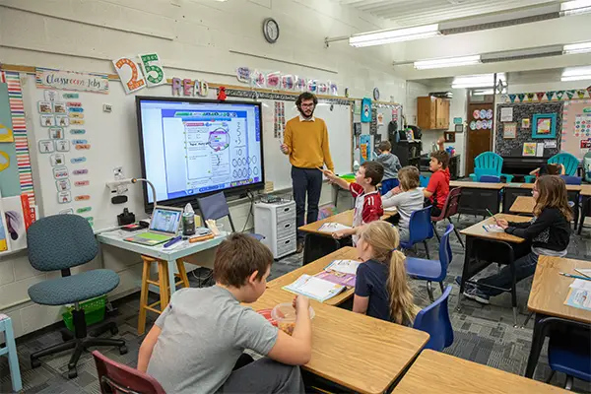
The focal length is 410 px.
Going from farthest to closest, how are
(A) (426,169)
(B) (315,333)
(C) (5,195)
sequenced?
(A) (426,169), (C) (5,195), (B) (315,333)

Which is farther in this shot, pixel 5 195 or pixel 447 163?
pixel 447 163

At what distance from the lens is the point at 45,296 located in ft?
8.50

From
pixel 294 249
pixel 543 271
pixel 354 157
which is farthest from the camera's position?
pixel 354 157

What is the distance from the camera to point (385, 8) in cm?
689

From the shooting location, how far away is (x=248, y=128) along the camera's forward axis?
4684 millimetres

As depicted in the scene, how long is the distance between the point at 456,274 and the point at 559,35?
545 centimetres

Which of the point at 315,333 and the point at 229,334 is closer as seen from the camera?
the point at 229,334

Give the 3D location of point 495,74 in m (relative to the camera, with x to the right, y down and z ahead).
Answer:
(3.98, -2.43, 8.15)

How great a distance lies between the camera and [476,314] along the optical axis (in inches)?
133

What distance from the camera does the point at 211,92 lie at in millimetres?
4262

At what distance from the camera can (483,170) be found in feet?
25.0

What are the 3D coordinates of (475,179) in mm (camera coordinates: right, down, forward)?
(3188, -306, 7285)

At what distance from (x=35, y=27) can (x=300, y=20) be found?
3.45m

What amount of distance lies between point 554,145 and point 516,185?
323 centimetres

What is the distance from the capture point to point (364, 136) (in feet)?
23.7

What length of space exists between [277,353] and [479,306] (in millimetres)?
2750

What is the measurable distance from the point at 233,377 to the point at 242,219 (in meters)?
3.50

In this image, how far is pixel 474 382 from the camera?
134 cm

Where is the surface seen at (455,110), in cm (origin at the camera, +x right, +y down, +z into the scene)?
(426, -229, 1093)

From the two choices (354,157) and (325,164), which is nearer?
(325,164)

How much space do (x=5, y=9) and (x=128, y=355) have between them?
2491 mm

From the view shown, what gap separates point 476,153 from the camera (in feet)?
35.4
